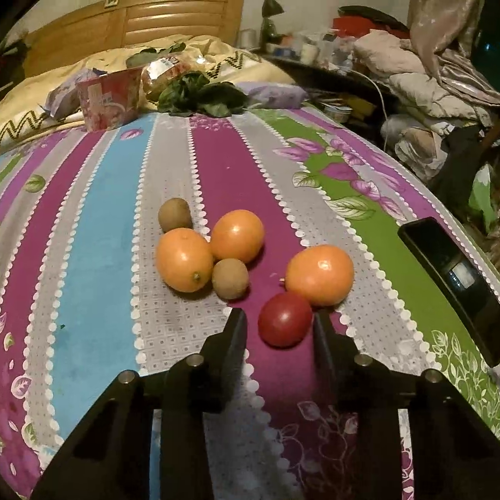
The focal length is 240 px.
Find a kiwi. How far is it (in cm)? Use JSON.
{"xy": [230, 278], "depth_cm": 12.4}
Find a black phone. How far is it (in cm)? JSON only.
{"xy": [456, 285], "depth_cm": 16.6}
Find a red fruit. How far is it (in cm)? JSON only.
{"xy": [285, 324], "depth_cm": 11.2}
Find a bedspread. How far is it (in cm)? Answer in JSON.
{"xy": [91, 239], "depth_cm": 13.6}
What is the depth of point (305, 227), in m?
0.182
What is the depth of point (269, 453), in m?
0.083
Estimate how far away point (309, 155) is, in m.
0.260
